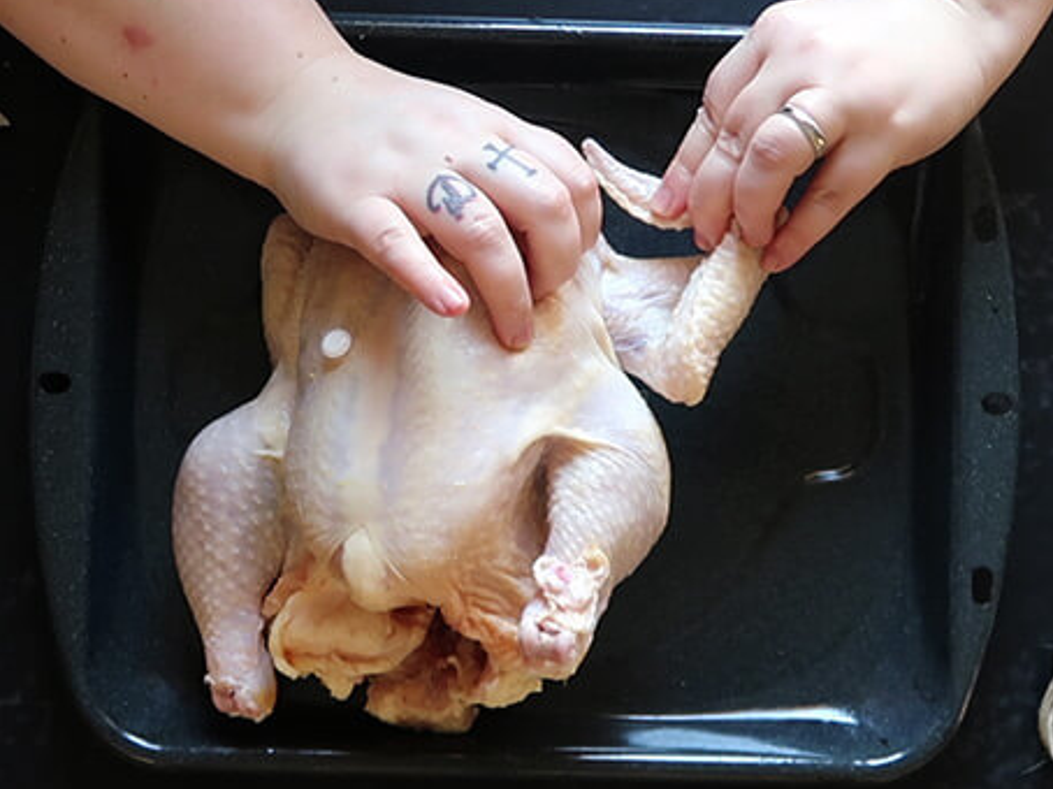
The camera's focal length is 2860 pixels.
The depth at the black roasting pan is 124 centimeters.
Side to side, the width of the black roasting pan is about 42 centimeters.
